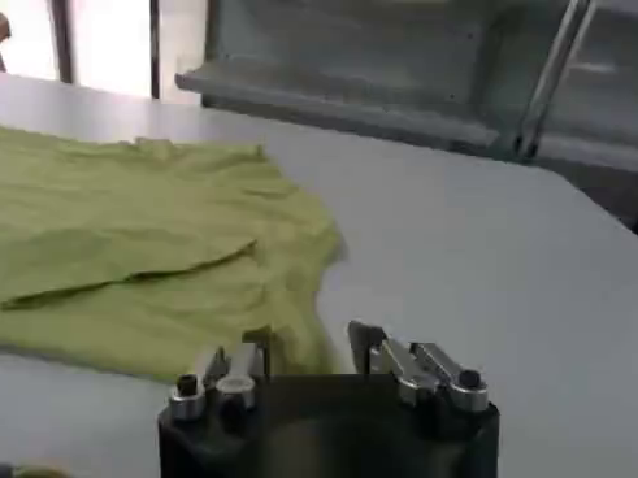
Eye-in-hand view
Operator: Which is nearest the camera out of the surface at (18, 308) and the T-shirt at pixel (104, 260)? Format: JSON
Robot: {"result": "surface at (18, 308)"}
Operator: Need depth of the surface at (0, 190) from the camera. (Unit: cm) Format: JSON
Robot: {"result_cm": 33.9}
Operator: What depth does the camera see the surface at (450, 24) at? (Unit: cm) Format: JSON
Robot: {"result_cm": 141.1}
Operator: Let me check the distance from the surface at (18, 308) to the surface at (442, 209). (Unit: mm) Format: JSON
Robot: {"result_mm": 390}
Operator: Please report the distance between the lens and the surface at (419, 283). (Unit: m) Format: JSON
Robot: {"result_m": 0.330}
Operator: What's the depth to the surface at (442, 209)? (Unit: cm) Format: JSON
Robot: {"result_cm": 47.0}
